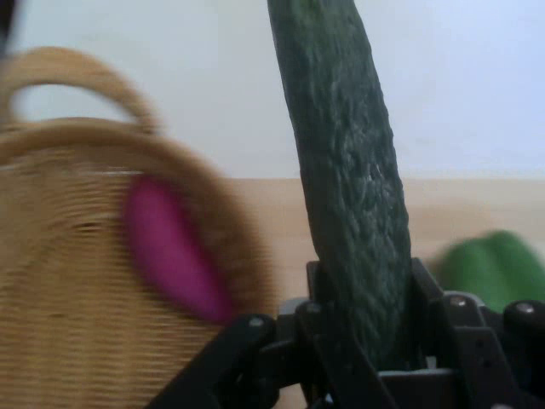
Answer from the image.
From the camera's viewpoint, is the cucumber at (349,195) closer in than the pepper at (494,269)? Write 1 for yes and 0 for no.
1
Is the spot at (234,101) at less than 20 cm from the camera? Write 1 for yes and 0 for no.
0
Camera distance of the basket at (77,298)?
about 33.6 cm
